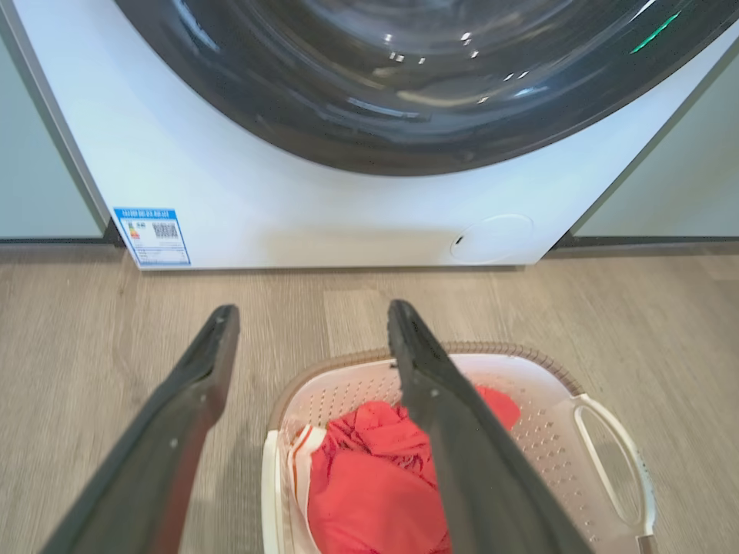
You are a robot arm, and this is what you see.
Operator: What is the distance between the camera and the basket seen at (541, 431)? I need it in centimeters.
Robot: 40.4 cm
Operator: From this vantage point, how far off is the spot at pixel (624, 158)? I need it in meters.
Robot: 0.464 m
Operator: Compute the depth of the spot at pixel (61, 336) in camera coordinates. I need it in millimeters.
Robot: 446 mm
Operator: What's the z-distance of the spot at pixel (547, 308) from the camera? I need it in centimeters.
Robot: 63.6 cm
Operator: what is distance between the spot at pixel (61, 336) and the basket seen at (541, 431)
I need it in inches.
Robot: 22.8 in
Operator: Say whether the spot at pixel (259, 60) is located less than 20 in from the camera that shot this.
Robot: yes
